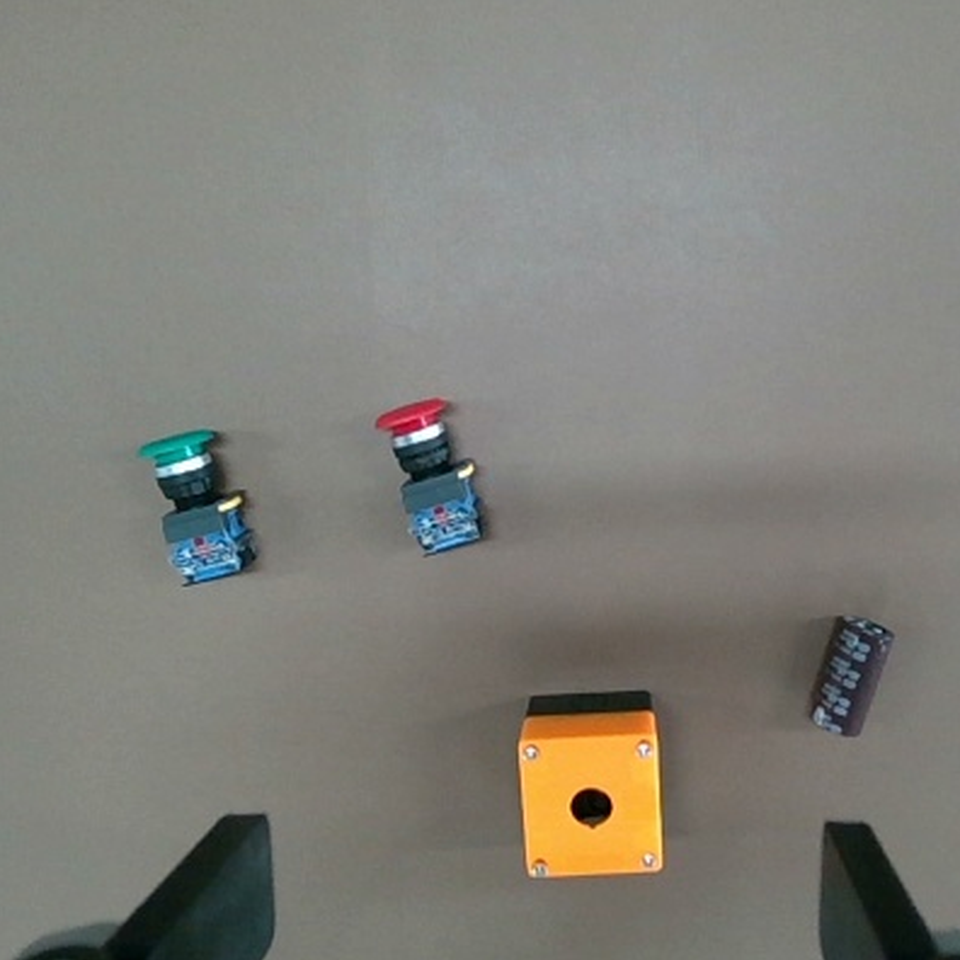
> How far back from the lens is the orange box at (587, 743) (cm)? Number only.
49
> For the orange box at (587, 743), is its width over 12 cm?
no
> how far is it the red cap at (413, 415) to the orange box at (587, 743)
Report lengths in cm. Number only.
19
